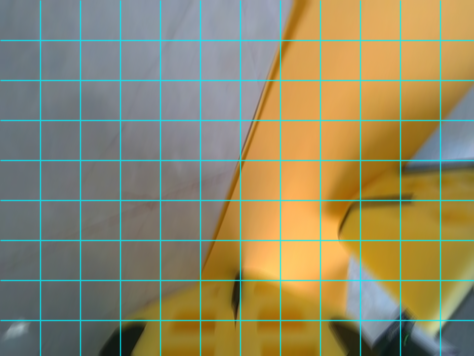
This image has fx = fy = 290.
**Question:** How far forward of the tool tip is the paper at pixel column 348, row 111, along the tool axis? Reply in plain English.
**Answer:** 23 mm forward.

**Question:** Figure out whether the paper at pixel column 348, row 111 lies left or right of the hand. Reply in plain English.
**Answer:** I'd say right.

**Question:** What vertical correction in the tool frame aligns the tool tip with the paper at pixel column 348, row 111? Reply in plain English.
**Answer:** Move 51 mm up.

